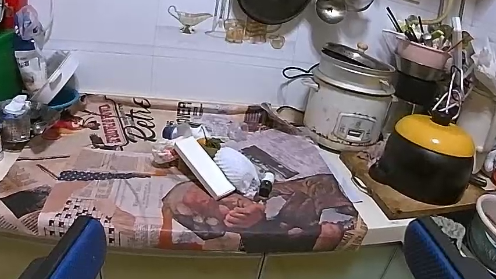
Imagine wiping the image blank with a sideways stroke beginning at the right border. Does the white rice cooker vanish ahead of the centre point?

yes

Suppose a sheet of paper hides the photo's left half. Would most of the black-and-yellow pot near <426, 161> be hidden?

no

